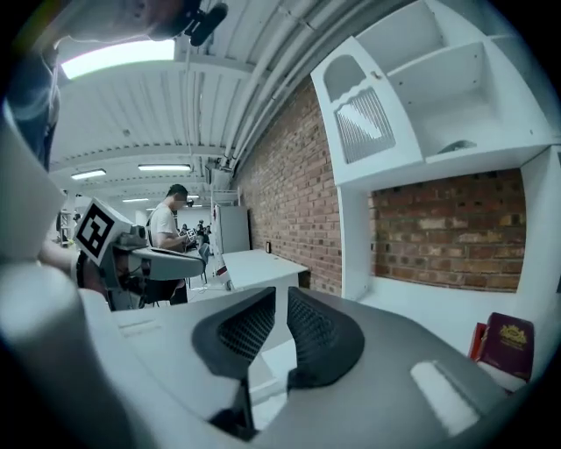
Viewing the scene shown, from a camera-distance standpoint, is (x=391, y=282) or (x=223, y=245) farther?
(x=223, y=245)

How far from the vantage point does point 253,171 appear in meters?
2.121

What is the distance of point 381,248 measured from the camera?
599 mm

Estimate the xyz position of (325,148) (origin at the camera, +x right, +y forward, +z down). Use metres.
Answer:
(0.288, 0.851, -0.534)

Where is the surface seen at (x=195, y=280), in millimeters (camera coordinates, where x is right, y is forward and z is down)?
(-1934, 2356, 1227)

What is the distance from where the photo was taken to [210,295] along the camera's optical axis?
1836 mm

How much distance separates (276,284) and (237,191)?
2.682 metres

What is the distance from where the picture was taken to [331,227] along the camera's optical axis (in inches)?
34.75

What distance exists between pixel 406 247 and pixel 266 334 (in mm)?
717

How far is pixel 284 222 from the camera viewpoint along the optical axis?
140.3 centimetres

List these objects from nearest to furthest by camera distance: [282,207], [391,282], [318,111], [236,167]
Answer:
[391,282], [318,111], [282,207], [236,167]

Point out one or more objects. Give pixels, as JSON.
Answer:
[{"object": "person", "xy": [167, 224]}]

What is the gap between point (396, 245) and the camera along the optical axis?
53.1 cm

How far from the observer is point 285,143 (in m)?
1.271

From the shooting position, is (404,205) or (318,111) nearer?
(404,205)

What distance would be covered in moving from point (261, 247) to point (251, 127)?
179.5 cm

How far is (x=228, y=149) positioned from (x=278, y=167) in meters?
1.277

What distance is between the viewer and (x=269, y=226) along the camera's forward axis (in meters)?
1.728
